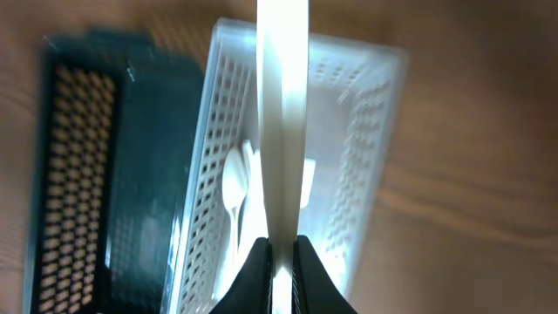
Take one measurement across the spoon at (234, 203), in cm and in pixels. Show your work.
Actual size ≈ 12.3 cm
Edges: (234, 147), (234, 267)
Size in the image = 267 - 147 = 120 px
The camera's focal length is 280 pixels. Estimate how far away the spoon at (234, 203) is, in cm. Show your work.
Distance = focal length * actual size / size in the image = 280 * 12.3 / 120 = 28.7 cm
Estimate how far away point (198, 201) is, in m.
0.216
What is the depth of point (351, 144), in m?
0.274
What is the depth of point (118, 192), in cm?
29.9
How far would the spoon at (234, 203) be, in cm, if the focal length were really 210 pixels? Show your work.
Distance = focal length * actual size / size in the image = 210 * 12.3 / 120 = 21.5 cm
